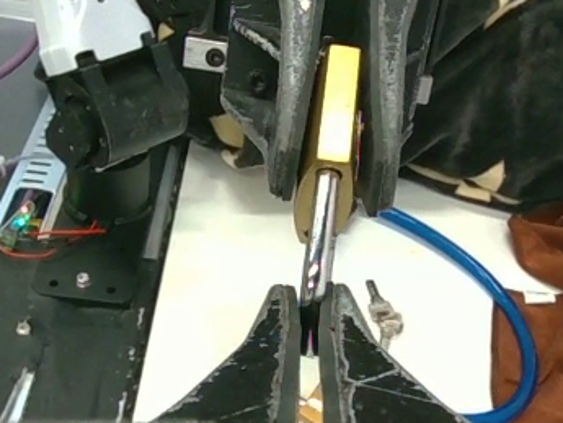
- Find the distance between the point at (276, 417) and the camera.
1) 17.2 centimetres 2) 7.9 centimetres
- 2)
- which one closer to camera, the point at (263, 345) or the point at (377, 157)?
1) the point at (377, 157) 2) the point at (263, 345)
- 2)
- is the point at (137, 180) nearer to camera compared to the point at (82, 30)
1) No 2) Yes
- 1)
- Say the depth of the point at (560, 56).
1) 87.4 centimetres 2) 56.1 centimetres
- 2)
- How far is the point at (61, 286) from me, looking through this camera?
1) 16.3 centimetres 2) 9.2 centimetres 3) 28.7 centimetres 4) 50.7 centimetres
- 4)
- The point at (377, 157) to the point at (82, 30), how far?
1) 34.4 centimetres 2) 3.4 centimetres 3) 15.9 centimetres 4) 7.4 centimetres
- 1)
